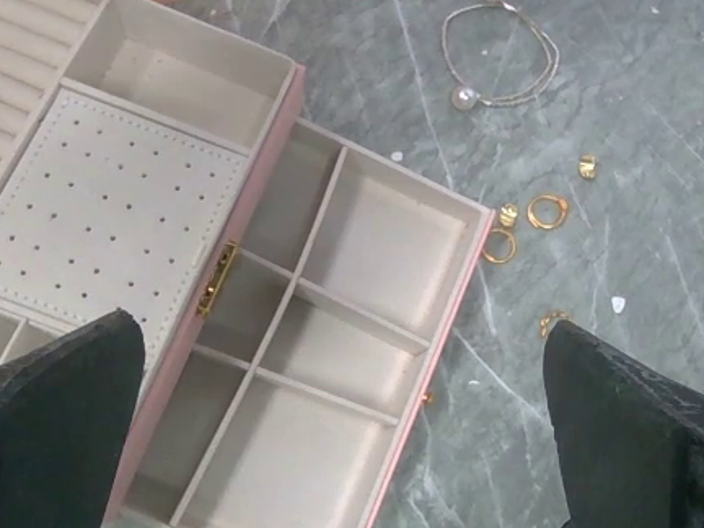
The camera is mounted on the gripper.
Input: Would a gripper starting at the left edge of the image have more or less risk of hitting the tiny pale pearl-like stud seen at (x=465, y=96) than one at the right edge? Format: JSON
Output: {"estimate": "less"}
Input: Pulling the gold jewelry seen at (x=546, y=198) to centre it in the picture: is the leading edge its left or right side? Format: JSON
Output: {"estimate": "left"}
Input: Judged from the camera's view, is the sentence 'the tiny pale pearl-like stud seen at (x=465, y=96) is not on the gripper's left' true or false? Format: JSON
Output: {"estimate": "true"}
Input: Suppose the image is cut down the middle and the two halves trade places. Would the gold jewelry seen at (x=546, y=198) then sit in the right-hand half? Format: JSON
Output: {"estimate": "no"}
